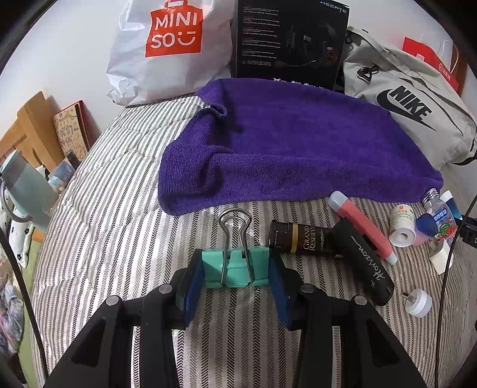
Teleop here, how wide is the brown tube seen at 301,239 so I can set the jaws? That'd be about 2.2 centimetres.
